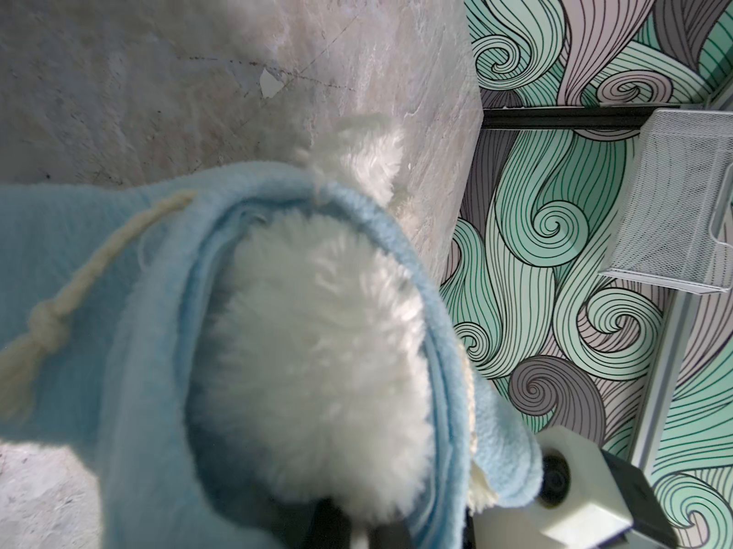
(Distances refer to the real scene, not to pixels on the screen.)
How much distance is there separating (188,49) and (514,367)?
0.739 meters

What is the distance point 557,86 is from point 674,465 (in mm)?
696

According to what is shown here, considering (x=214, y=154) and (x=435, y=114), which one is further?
(x=435, y=114)

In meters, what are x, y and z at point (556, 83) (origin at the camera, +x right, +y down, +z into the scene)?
(0.378, -0.356, 0.644)

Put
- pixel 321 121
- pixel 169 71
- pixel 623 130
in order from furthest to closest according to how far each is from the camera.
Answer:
pixel 623 130, pixel 321 121, pixel 169 71

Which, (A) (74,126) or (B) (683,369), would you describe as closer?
(A) (74,126)

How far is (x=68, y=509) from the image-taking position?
142 mm

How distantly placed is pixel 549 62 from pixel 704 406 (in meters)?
0.637

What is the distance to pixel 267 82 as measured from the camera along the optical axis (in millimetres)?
196

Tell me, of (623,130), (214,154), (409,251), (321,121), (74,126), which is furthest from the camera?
(623,130)

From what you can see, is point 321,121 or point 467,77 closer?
point 321,121

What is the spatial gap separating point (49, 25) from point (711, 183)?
0.849 m

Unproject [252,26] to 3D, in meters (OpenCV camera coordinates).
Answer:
(-0.067, -0.135, 0.180)

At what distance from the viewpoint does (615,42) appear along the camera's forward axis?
1.751 feet

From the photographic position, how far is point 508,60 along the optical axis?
61.4cm

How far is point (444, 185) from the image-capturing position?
564 millimetres

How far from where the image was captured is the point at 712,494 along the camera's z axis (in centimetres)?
54.3

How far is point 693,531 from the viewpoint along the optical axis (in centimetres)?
54.5

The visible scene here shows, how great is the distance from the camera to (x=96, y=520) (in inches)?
6.06

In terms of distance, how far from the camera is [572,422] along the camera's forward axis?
635 mm

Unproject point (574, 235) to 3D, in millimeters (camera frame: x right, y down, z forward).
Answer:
(438, -76, 676)

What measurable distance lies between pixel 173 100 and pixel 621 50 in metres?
0.706

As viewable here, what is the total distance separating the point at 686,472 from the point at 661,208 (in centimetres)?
43.6
